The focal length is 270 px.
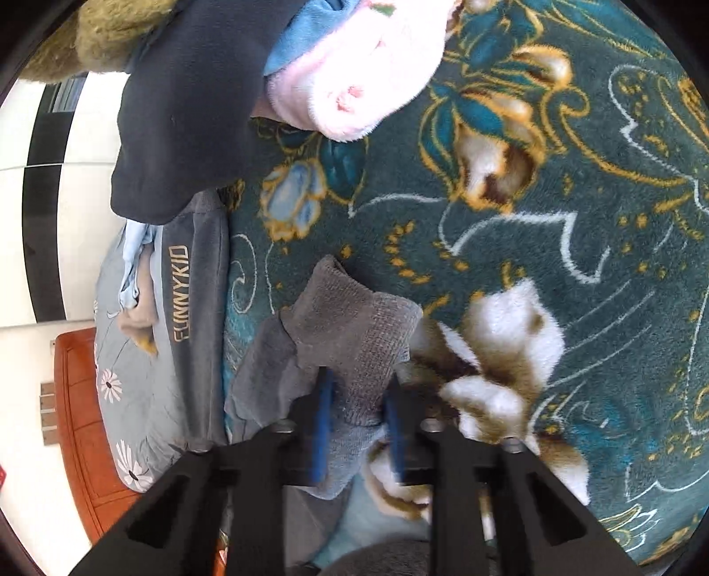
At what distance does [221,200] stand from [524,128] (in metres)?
0.303

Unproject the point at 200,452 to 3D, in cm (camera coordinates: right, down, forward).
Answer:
(-4.7, 4.5, 6.5)

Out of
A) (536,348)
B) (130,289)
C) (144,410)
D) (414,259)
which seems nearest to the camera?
(536,348)

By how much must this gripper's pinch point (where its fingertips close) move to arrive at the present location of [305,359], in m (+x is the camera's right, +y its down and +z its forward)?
(-0.028, -0.006, 0.019)

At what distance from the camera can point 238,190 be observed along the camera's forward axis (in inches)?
9.72

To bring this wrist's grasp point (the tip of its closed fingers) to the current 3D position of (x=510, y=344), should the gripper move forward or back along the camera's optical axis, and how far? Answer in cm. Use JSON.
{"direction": "back", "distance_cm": 2.6}

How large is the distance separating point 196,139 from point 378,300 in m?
0.107

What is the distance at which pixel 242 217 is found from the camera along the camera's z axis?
24.2 centimetres

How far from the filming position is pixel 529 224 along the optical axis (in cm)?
9.1

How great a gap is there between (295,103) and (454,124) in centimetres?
7.9

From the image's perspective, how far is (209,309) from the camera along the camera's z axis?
0.957 feet

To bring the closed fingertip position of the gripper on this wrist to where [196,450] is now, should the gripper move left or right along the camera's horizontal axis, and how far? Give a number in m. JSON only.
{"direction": "left", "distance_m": 0.049}

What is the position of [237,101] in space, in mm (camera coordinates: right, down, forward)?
(-47, -82, 80)

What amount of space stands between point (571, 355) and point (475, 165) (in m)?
0.092

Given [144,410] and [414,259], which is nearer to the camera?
[414,259]

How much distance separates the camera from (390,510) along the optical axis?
0.146 m

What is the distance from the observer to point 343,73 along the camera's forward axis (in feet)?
0.312

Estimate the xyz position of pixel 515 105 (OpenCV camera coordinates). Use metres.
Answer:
(0.073, -0.090, 0.083)

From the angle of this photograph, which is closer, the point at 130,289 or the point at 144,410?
the point at 130,289

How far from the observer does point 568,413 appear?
8.4cm

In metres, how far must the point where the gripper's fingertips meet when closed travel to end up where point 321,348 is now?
0.026

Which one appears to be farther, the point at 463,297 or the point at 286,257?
the point at 286,257

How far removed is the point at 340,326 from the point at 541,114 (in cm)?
14.3

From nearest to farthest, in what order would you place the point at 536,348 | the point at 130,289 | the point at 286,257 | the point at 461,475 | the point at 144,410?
1. the point at 461,475
2. the point at 536,348
3. the point at 286,257
4. the point at 130,289
5. the point at 144,410

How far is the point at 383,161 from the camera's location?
135 mm

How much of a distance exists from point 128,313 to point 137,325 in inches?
1.29

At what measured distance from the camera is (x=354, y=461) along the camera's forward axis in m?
0.120
